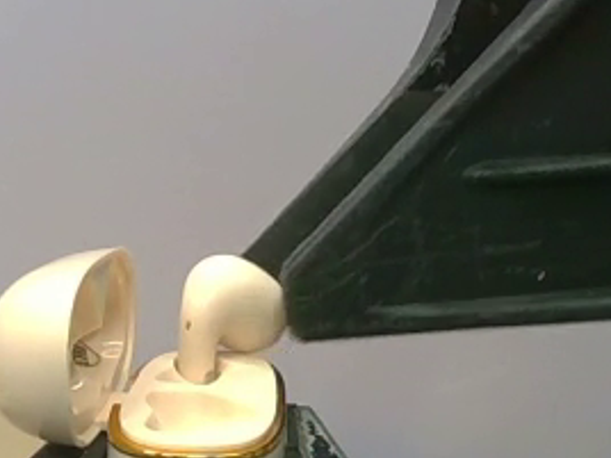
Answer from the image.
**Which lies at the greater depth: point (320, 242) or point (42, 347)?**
point (320, 242)

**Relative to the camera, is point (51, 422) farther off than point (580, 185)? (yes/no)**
no

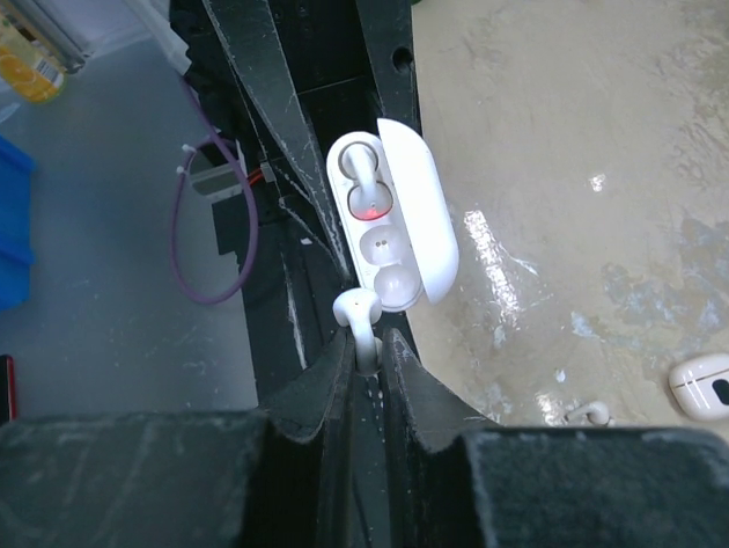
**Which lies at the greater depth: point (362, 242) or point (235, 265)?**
point (235, 265)

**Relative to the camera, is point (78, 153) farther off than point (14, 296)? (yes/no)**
yes

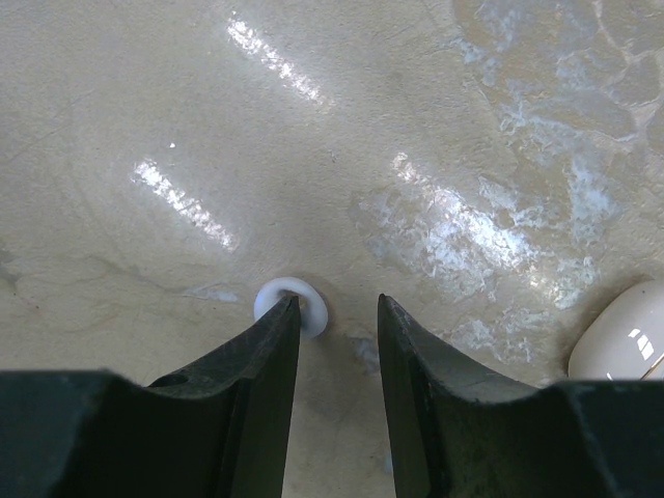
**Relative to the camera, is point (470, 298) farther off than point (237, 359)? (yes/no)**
yes

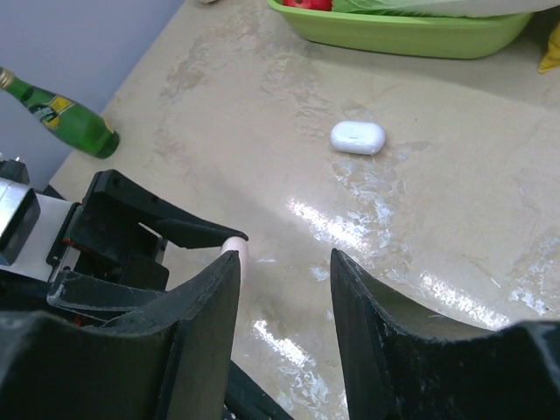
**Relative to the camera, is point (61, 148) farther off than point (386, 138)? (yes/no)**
yes

